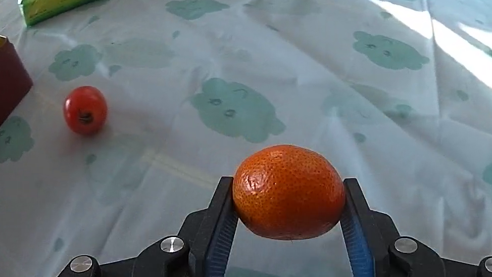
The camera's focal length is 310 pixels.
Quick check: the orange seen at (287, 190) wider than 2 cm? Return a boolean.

True

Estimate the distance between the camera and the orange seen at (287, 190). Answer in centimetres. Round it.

About 10 cm.

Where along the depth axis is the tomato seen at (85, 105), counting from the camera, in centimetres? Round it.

About 16 cm.

